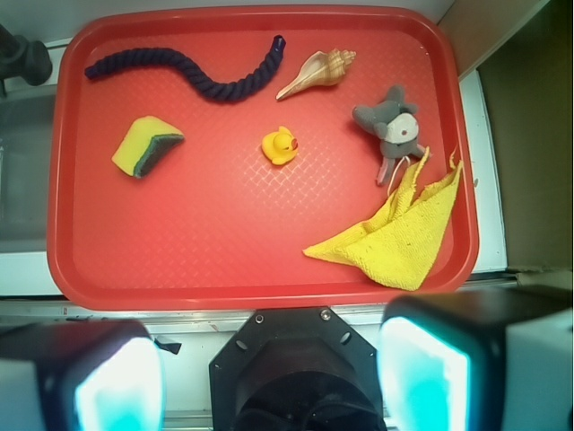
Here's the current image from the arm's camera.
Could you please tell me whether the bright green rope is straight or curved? It's curved, but dark blue, not green.
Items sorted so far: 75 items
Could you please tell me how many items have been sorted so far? So far, 75 items have been sorted.
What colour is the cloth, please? Yellow.
What is the direct line distance between the surface at <35, 107> and the red plastic tray near <225, 268>? 10.6 inches
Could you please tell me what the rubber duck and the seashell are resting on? They are resting on a red tray.
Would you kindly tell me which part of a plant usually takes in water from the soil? The roots.
